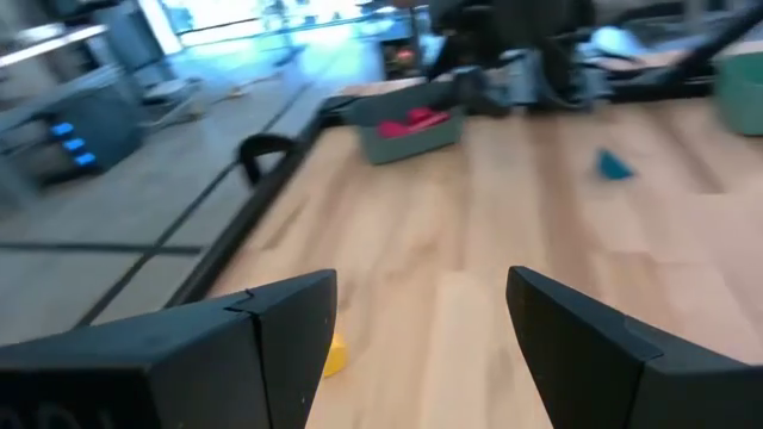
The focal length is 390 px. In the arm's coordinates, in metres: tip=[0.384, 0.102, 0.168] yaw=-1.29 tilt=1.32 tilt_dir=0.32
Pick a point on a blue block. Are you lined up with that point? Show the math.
Blue block: at (613, 168)
Where the gripper would land if it went straight down: below the picture
Gap right in the picture ≈ 0.209 m
Gap up in the picture ≈ 0.286 m
Picture right, in the arm's axes = (cos(yaw), sin(yaw)) = (cos(-1.29), sin(-1.29)) = (0.277, -0.961)
Picture up, in the arm's axes = (-sin(yaw), cos(yaw)) = (0.961, 0.277)
Move = gap right × picture right + gap up × picture up = 0.209 × (0.277, -0.961) + 0.286 × (0.961, 0.277) = (0.333, -0.122) m
Target = tip + move = (0.384, 0.102) + (0.333, -0.122) = (0.717, -0.020) m
Distance to move = √(0.333² + (-0.122)²) = 0.355 m
Lined up (within 0.02 m)? 0.355 ≥ 0.02, so no
